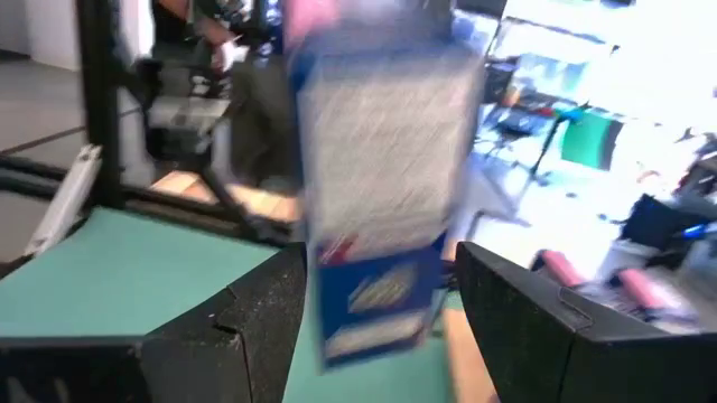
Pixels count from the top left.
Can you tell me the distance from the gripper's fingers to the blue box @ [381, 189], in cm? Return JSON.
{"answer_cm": 2.6}
